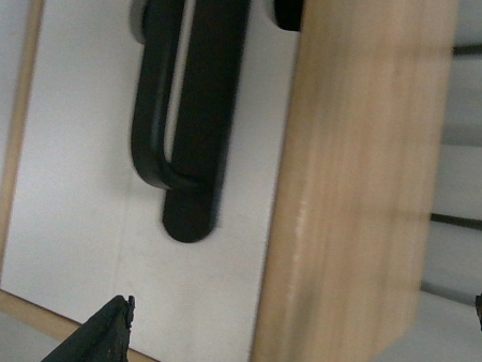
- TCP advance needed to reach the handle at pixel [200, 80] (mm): 90
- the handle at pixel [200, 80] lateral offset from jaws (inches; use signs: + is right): -1.1
